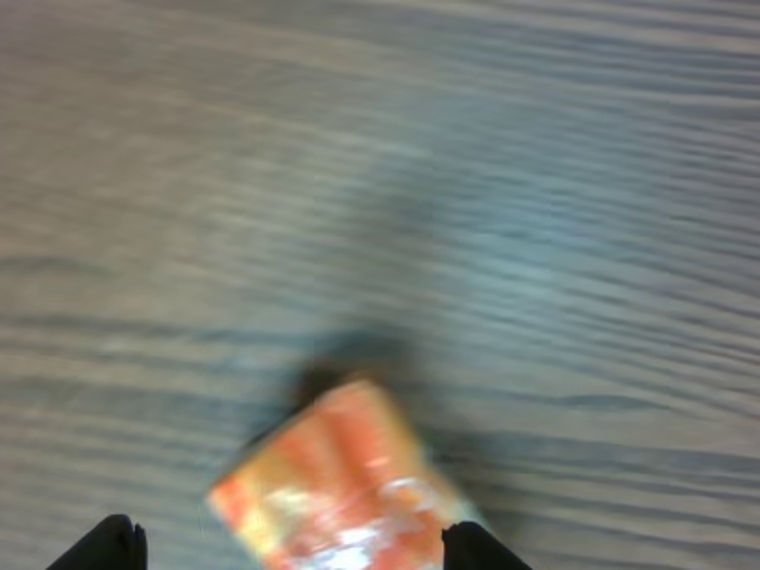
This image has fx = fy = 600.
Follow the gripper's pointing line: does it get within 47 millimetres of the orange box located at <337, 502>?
Yes
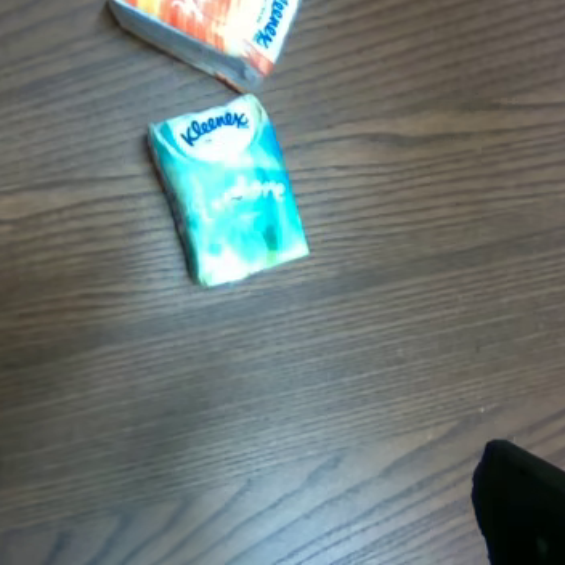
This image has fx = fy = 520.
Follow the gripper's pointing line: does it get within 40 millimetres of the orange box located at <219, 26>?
No
